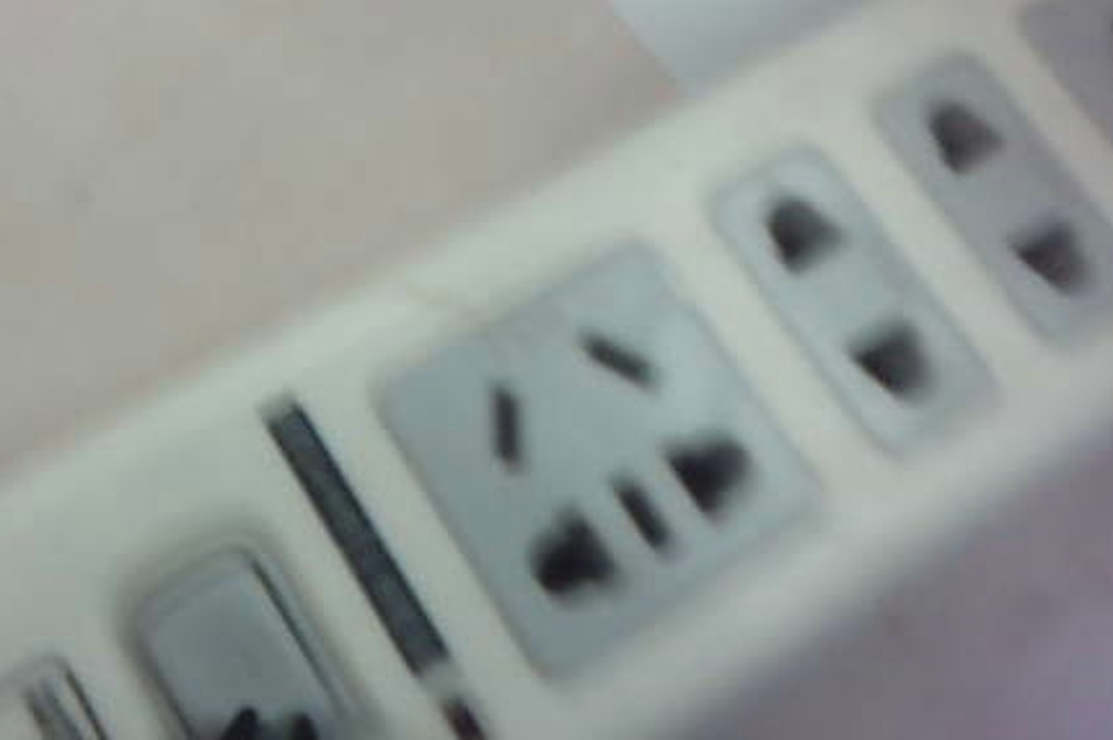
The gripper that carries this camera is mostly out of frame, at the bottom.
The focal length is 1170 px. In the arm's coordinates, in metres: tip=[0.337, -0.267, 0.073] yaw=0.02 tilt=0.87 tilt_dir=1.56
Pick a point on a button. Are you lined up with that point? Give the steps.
Button: pixel (229, 642)
Going straight down, the gripper lands at: (273, 737)
Error right in the image ≈ -0.004 m
Error up in the image ≈ 0.007 m
Image right, in the arm's axes = (cos(yaw), sin(yaw)) = (cos(0.02), sin(0.02)) = (1.000, 0.020)
Image up, in the arm's axes = (-sin(yaw), cos(yaw)) = (-0.020, 1.000)
Move = error right × image right + error up × image up = -0.004 × (1.000, 0.020) + 0.007 × (-0.020, 1.000) = (-0.004, 0.007) m
Goal = tip + move = (0.337, -0.267) + (-0.004, 0.007) = (0.333, -0.260) m
Distance to move = √((-0.004)² + 0.007²) = 0.008 m
Lined up (within 0.02 m)? 0.008 < 0.02, so yes
